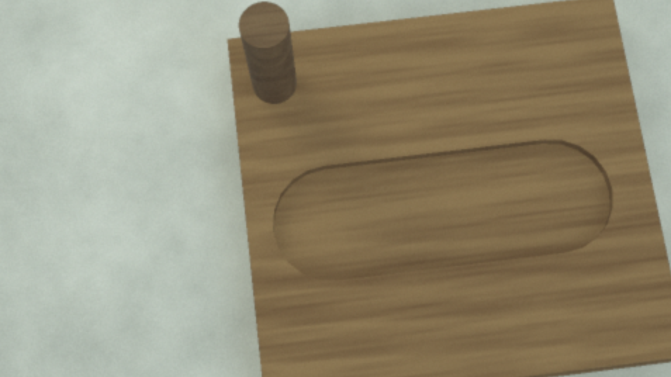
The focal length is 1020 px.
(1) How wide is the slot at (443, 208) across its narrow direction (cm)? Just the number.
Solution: 5
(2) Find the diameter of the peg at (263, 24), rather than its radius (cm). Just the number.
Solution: 2
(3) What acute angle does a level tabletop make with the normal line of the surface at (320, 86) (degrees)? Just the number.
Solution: 90
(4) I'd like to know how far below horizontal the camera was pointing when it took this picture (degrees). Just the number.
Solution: 73
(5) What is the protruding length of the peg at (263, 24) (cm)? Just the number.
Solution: 6
